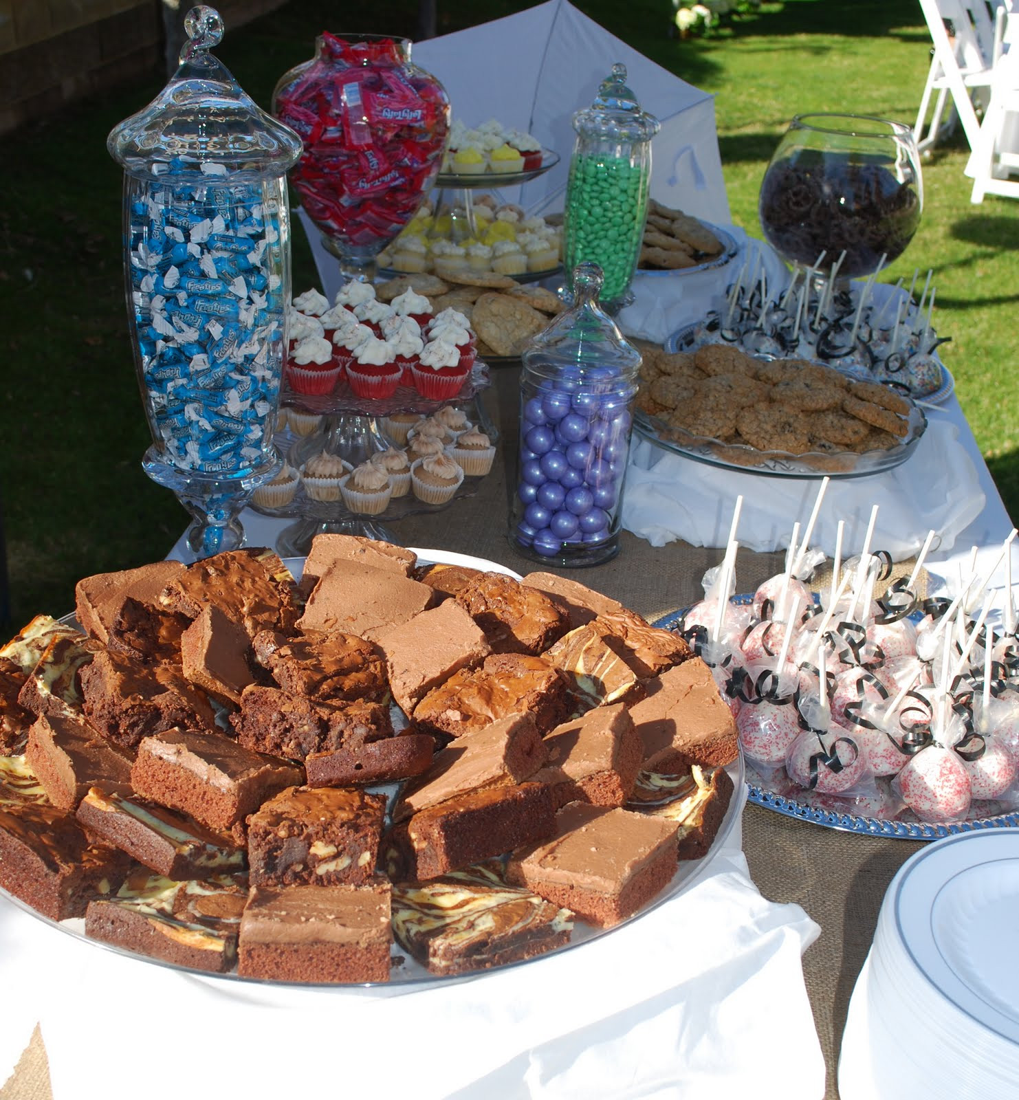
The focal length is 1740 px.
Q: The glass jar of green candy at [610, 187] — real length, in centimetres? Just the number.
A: 25.2
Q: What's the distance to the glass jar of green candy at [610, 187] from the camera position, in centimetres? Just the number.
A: 183.1
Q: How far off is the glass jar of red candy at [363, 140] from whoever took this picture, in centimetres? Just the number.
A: 165.8
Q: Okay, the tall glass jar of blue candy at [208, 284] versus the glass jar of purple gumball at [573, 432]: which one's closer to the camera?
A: tall glass jar of blue candy
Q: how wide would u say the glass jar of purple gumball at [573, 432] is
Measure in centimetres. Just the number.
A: 9.2
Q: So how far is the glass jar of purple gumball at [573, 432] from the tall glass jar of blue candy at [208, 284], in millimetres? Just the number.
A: 354
